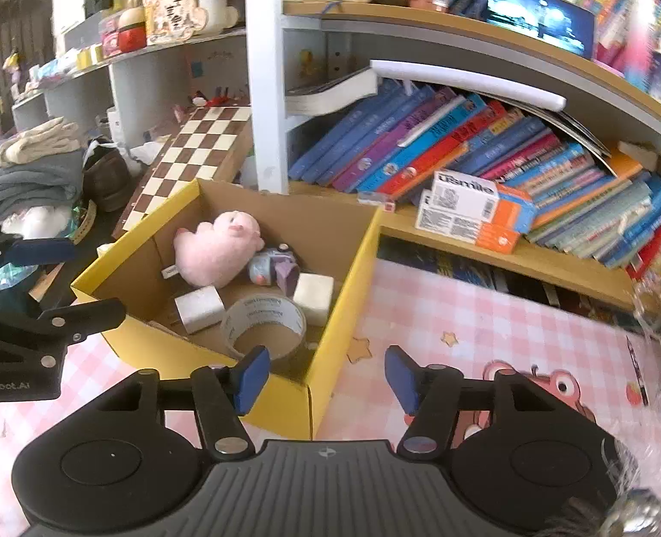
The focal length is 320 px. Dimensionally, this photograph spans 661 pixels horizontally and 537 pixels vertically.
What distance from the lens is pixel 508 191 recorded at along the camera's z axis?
0.38m

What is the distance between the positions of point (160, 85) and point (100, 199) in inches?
14.37

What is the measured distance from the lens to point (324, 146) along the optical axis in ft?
1.55

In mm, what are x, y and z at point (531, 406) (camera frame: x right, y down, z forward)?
(55, 37, 68)

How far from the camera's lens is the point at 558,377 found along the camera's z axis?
0.30 metres

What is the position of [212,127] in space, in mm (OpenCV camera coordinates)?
(-188, -227, 454)

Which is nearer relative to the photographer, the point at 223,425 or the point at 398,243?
the point at 223,425

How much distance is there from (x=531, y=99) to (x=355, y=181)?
0.966 ft

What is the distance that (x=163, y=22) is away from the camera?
0.32 meters

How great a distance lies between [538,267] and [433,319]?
18.8cm

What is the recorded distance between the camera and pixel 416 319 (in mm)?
368

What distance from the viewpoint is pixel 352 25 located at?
368 millimetres

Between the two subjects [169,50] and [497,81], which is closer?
[497,81]

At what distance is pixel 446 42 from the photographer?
34.1cm

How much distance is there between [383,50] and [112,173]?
524 millimetres

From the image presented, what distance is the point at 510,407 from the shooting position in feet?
0.21

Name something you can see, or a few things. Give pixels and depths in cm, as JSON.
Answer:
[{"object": "pink checked table mat", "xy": [486, 324], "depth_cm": 36.2}, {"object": "wide wooden bookshelf", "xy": [529, 247], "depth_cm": 42.3}]

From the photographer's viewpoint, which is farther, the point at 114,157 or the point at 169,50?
the point at 169,50
